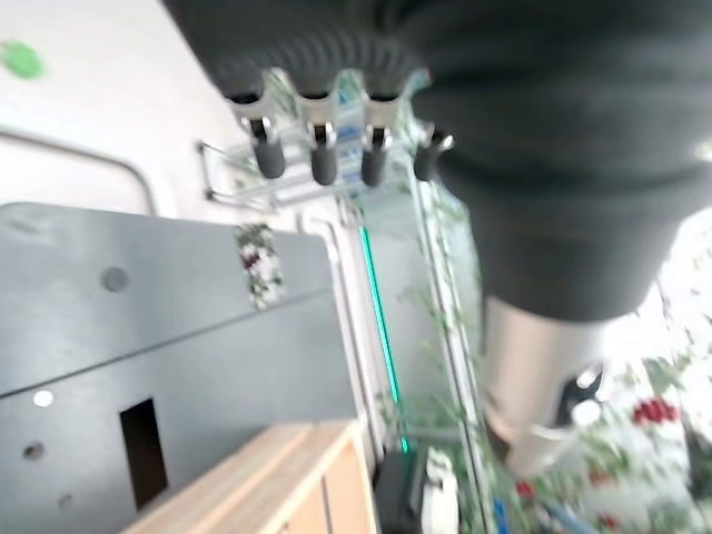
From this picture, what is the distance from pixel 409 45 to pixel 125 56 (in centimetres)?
119.0

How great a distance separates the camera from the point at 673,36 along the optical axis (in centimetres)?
4.2

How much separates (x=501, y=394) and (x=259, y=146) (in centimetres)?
12.7

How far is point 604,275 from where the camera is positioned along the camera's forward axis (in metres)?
0.064

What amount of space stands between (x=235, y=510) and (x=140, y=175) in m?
0.852

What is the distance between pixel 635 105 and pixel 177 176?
1.143 meters

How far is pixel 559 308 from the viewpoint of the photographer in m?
0.071

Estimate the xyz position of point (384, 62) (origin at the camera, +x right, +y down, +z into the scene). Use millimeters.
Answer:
(5, -51, 80)

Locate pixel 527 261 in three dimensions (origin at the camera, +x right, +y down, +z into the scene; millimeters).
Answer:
(32, -5, 68)

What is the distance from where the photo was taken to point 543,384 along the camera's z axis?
3.31 inches

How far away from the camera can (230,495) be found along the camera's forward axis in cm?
32.5

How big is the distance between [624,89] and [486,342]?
0.203ft

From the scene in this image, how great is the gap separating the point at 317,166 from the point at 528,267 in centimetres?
12.6

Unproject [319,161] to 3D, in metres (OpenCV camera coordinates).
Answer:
(-0.021, -0.060, 0.165)

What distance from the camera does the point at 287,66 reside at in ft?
0.269

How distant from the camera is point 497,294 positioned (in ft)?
0.261

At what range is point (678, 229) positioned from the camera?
0.061m

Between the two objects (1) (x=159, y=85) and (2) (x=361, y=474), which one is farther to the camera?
(1) (x=159, y=85)

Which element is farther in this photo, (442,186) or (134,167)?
(134,167)

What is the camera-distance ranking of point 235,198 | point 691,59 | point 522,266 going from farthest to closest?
point 235,198
point 522,266
point 691,59

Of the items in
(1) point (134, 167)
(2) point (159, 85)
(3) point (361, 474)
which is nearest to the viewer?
(3) point (361, 474)

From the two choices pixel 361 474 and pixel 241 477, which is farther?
pixel 361 474

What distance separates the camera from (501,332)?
0.278ft
